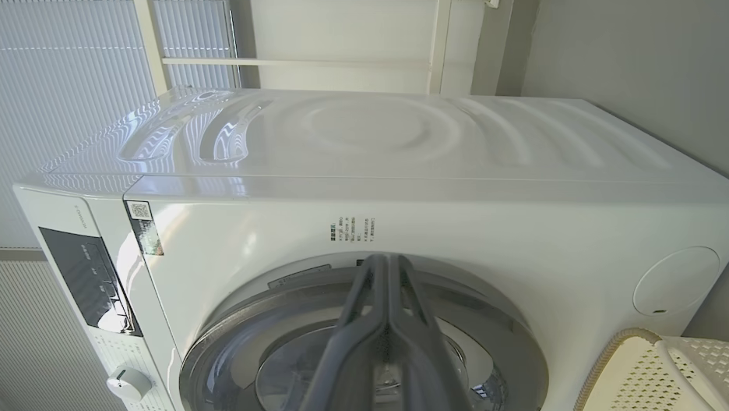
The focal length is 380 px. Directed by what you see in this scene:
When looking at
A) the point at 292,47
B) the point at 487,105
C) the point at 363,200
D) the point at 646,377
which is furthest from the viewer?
the point at 292,47

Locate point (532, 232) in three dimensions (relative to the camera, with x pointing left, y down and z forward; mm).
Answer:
(-172, 28, 389)

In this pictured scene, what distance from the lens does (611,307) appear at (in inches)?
17.60

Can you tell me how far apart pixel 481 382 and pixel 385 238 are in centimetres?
26.0

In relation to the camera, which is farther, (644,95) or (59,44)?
(59,44)

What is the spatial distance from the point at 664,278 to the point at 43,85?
4.969 feet

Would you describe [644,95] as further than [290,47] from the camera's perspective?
No

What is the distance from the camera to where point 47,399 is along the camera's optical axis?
1.79 metres

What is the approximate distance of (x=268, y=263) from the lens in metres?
0.41

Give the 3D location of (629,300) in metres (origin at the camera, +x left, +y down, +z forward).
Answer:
(-0.314, 0.113, 0.442)

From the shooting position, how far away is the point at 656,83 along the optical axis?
0.54 meters

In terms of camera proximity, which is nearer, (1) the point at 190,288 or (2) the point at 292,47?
(1) the point at 190,288

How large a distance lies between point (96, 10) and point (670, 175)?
132.1 cm

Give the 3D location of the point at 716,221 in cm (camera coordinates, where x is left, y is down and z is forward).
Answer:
(-37.3, 1.8, 38.5)

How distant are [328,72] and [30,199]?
0.82 meters

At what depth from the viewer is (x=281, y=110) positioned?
59.8 cm

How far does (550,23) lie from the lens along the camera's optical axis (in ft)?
2.77

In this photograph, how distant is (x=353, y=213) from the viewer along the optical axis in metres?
0.38

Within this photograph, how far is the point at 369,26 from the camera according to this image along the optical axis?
3.359 ft

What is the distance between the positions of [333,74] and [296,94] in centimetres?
44.5

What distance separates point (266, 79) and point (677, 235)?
1002 mm

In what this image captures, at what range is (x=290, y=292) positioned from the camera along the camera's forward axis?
398 mm

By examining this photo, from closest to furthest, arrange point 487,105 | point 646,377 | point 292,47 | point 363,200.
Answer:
point 363,200 → point 646,377 → point 487,105 → point 292,47
